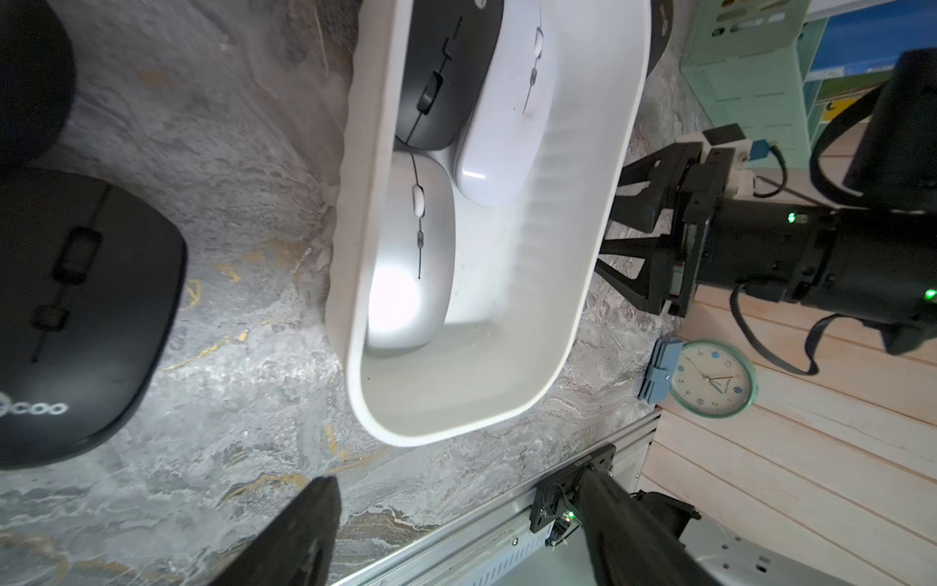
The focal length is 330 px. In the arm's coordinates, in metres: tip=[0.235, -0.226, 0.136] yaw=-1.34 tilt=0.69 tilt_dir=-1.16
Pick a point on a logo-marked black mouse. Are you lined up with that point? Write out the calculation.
Logo-marked black mouse: pixel (75, 315)
Going straight down, the gripper lands at: (321, 334)
Error right in the image ≈ -0.080 m
Error up in the image ≈ 0.041 m
Image right, in the arm's axes = (cos(yaw), sin(yaw)) = (cos(-1.34), sin(-1.34)) = (0.229, -0.973)
Image up, in the arm's axes = (-sin(yaw), cos(yaw)) = (0.973, 0.229)
Move = error right · image right + error up · image up = -0.080 · (0.229, -0.973) + 0.041 · (0.973, 0.229) = (0.022, 0.087) m
Goal = tip + move = (0.235, -0.226) + (0.022, 0.087) = (0.257, -0.139) m
Distance to move = √(0.022² + 0.087²) = 0.090 m
Lined up (within 0.02 m)? 0.090 ≥ 0.02, so no
